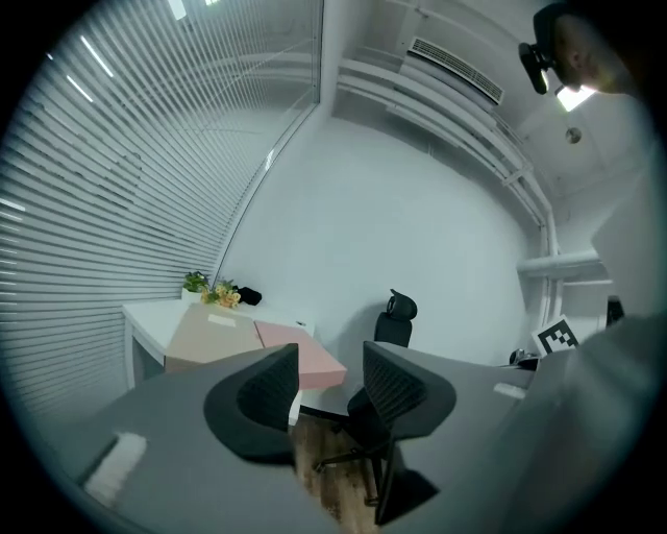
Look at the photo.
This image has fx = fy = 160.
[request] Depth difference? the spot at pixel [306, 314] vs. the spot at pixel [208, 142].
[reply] 64 centimeters
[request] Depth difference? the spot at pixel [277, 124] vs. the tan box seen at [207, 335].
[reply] 43 centimeters
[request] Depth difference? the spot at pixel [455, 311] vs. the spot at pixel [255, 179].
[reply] 32 centimeters
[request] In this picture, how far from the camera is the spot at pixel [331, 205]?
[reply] 115 centimeters
